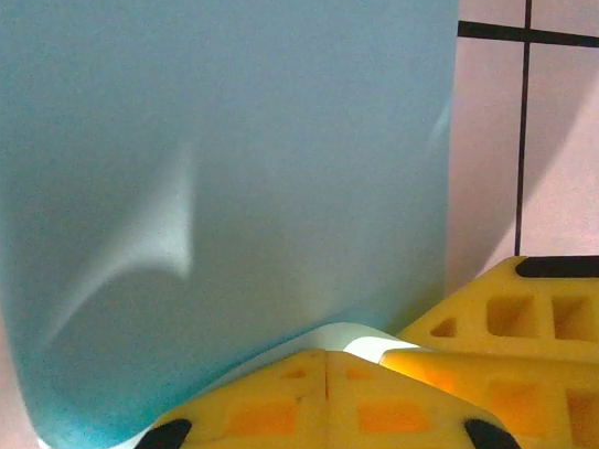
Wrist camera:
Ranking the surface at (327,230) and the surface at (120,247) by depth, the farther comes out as the surface at (327,230).
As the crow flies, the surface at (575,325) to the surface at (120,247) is 9.3 centimetres.
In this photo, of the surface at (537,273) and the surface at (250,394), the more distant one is the surface at (537,273).
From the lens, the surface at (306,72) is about 8.1 centimetres away.
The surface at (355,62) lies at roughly 8.9 centimetres from the camera.
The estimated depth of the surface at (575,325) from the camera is 9.3 centimetres.
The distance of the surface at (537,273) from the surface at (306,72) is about 7.0 centimetres.
